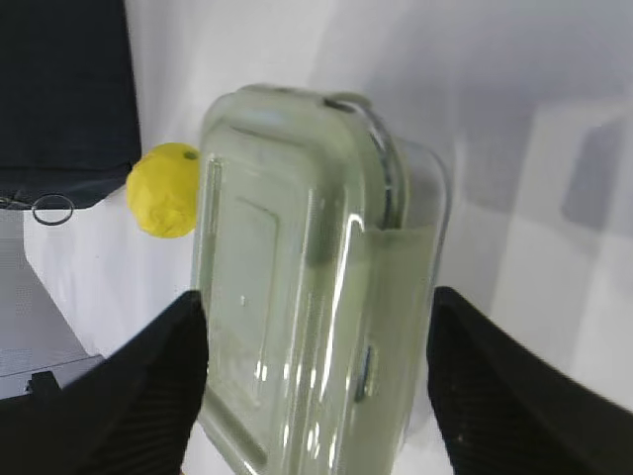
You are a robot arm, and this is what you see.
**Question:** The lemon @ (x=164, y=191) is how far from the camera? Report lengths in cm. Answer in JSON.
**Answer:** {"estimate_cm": 28.5}

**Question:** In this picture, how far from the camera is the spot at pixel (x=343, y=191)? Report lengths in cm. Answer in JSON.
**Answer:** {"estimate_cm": 14.0}

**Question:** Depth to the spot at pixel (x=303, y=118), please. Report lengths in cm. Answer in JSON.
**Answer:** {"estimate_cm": 15.7}

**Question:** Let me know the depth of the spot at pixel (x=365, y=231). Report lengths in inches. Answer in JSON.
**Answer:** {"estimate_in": 5.3}

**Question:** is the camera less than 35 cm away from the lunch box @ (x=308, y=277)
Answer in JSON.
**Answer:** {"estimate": true}

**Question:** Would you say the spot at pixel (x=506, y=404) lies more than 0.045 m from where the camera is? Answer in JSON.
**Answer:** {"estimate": true}

